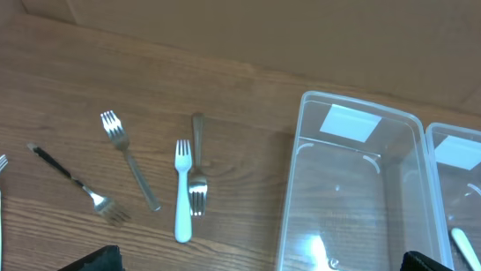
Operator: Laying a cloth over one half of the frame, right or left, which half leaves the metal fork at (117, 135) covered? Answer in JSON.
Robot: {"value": "left"}
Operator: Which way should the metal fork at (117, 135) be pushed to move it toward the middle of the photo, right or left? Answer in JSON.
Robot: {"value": "right"}
